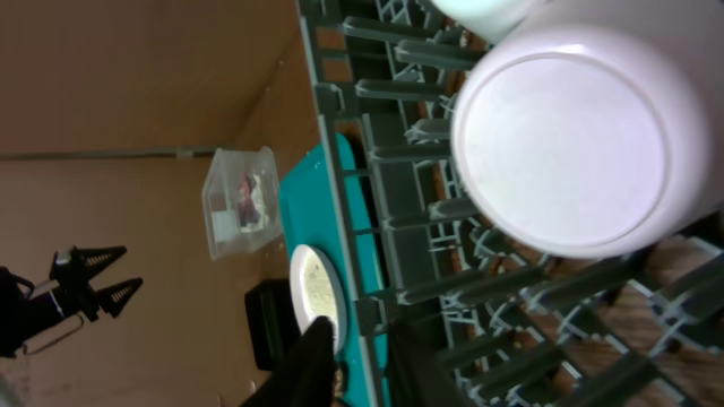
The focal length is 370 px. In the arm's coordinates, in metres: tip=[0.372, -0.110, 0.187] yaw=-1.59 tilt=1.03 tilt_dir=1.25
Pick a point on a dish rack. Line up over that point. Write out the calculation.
Dish rack: at (473, 289)
Where the gripper would land: (656, 238)
Offset right in the picture ≈ -0.060 m
Offset up in the picture ≈ -0.035 m
Picture right, in the arm's axes = (cos(yaw), sin(yaw)) = (cos(-1.59), sin(-1.59)) = (-0.019, -1.000)
Picture up, in the arm's axes = (-sin(yaw), cos(yaw)) = (1.000, -0.019)
Move = offset right * picture right + offset up * picture up = -0.060 * (-0.019, -1.000) + (-0.035) * (1.000, -0.019) = (-0.034, 0.061) m
Target = tip + move = (0.372, -0.110) + (-0.034, 0.061) = (0.338, -0.049) m
Length of the move = sqrt((-0.034)^2 + 0.061^2) = 0.070 m
Already lined up (within 0.02 m)? 0.070 >= 0.02, so no
